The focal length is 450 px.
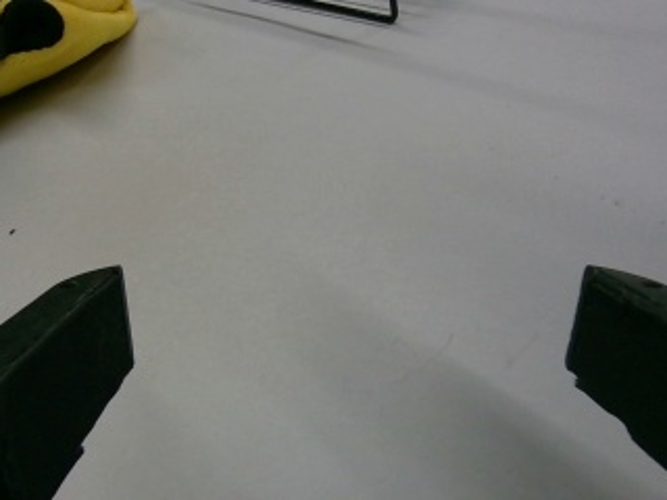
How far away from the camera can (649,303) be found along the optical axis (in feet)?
0.25

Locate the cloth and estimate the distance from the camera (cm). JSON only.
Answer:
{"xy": [21, 53], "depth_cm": 28.3}

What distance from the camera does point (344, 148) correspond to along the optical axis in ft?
0.71

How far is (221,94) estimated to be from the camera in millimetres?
268

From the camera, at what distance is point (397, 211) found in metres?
0.19

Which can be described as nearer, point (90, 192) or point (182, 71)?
point (90, 192)

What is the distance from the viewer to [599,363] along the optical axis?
0.09 meters

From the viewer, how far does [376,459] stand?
131mm

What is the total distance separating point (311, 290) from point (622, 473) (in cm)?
10.5

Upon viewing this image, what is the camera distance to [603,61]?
0.22 m

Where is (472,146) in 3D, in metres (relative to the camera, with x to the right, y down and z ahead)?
(0.060, -0.045, 0.201)

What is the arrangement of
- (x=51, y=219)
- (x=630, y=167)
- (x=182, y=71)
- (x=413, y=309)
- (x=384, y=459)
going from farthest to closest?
(x=182, y=71) > (x=51, y=219) > (x=630, y=167) > (x=413, y=309) > (x=384, y=459)

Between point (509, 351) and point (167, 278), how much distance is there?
13.3 centimetres

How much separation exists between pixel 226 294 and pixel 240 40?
20.9 cm

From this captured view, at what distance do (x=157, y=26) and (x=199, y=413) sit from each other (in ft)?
1.06

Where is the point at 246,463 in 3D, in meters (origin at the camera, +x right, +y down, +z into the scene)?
(-0.026, 0.065, 0.136)

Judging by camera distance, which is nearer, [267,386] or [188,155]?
[267,386]

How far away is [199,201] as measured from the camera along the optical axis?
21.3 cm
